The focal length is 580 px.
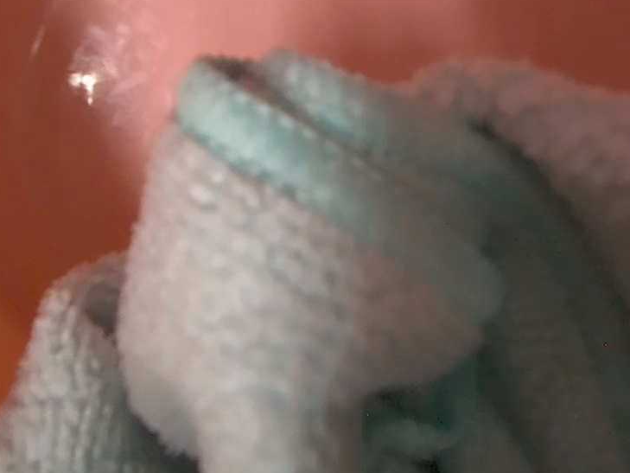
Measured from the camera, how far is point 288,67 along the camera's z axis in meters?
0.069

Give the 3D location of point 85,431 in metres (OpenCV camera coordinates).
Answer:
(-0.026, 0.020, 0.070)

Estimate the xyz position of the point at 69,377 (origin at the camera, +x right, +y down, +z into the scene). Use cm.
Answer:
(-2.9, 1.4, 7.1)

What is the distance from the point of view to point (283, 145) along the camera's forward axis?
6.5cm

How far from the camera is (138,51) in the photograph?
0.365ft

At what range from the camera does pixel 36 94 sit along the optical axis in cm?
11.3

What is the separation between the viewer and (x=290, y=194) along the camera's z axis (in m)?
0.065

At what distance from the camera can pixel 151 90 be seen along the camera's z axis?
0.113 meters

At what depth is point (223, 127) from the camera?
0.066m

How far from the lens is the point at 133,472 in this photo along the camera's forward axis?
0.237 feet

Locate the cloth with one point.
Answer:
[393, 327]
